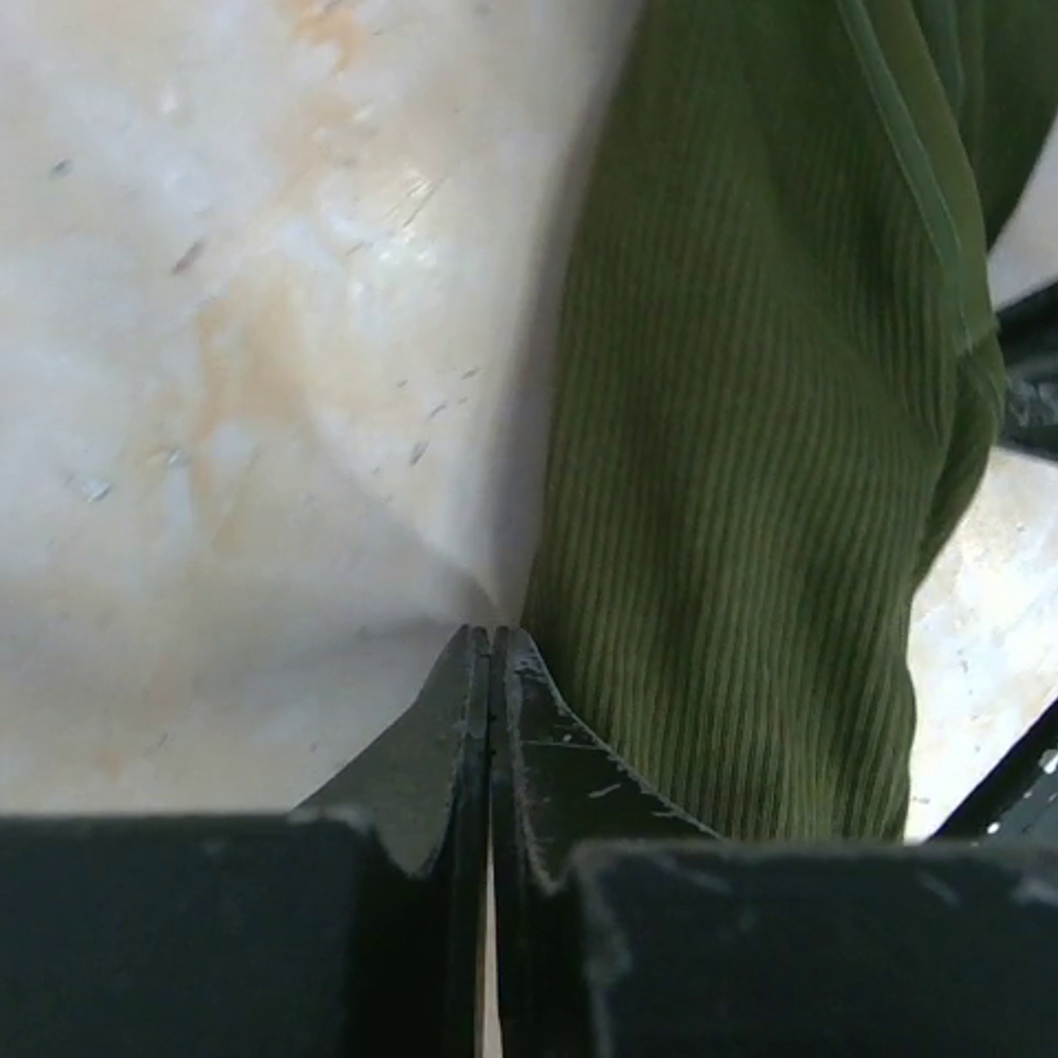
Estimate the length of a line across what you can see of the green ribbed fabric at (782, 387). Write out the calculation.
Real span ~ 7.4 cm
Edge pixels: (561, 335), (992, 437)
Apparent span = sqrt((992 - 561)**2 + (437 - 335)**2) = 443 px
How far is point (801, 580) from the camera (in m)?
0.145
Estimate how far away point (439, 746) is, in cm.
9.5
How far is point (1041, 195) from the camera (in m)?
0.190
